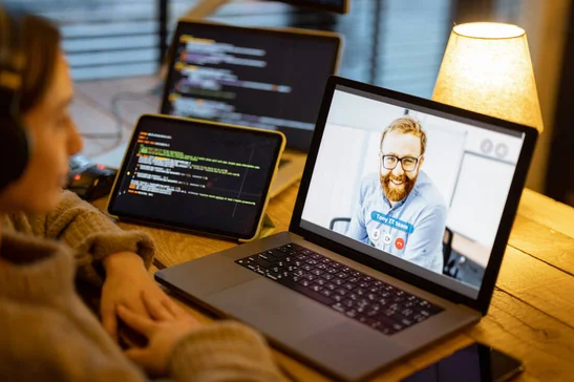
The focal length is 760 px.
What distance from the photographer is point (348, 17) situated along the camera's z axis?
329 cm

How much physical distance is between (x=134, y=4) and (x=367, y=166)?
2.36 m

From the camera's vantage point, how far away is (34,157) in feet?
2.44

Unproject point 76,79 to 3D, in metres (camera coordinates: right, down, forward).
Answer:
(-0.74, -0.39, 2.68)

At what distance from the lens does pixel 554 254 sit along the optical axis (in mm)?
1213

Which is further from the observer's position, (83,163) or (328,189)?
(83,163)

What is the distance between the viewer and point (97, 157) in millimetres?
1703

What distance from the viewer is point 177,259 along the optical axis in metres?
1.15

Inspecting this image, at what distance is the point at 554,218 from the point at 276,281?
59 cm

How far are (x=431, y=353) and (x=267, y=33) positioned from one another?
0.86 metres

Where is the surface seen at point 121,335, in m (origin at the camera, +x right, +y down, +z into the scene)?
(-0.20, 0.18, 0.93)

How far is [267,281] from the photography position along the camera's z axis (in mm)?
1035

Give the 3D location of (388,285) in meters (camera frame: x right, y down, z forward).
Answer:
(0.14, 0.13, 1.02)

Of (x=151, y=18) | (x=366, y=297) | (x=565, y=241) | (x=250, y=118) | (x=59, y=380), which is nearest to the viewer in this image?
(x=59, y=380)

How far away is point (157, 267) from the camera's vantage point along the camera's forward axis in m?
1.13

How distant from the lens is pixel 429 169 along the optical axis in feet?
3.37

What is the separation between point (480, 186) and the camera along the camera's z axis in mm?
976

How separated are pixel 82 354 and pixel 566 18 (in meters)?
2.27

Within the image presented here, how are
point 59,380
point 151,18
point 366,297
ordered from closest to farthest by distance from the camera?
point 59,380, point 366,297, point 151,18

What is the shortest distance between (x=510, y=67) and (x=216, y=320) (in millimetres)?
643

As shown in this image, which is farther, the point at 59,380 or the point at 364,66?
the point at 364,66

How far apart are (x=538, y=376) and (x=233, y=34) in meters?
0.98

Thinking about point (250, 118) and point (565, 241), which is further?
point (250, 118)
